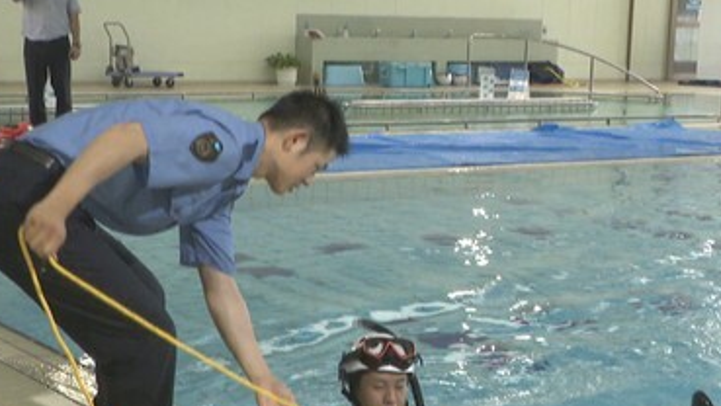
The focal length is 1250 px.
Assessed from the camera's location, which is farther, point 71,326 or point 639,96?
point 639,96

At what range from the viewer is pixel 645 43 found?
86.0 ft

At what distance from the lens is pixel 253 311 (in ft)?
22.0

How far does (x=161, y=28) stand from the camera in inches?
834

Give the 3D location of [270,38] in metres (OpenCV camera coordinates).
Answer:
(-1.58, -2.91, 22.20)

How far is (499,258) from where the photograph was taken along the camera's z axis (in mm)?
8137

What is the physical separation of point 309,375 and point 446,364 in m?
0.68

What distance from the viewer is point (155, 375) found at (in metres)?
3.23

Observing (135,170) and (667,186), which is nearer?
(135,170)

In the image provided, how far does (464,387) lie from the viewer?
5605 mm

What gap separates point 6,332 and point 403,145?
25.7 ft

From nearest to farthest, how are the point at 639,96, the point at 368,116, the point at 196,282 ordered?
the point at 196,282, the point at 368,116, the point at 639,96

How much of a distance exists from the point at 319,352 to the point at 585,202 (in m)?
4.91

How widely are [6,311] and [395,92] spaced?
1434 cm

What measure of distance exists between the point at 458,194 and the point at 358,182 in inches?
37.0

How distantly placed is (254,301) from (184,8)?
595 inches

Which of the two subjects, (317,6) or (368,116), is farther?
(317,6)

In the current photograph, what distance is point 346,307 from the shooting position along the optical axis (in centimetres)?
687

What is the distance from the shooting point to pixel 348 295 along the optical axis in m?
7.13

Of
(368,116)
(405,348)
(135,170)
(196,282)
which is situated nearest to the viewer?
(135,170)

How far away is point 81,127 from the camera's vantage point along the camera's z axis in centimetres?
319

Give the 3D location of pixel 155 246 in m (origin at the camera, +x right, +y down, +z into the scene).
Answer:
(-1.36, 0.29, 8.26)

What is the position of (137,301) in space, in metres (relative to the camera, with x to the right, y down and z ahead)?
(-0.58, 0.26, 3.23)
